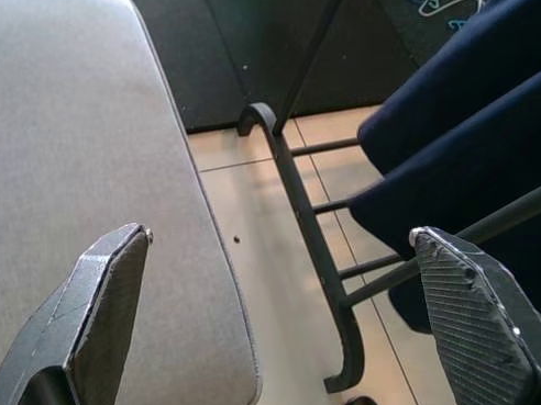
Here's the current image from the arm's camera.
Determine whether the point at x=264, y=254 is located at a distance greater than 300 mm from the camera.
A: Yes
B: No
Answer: A
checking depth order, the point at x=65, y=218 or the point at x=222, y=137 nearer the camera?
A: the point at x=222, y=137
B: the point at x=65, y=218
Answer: B
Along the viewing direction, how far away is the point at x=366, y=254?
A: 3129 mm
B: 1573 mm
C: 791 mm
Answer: C
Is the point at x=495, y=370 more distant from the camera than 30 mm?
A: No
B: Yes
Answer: B
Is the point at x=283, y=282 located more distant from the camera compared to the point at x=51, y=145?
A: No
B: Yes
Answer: B
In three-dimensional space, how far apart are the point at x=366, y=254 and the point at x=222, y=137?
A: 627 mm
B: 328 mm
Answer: B
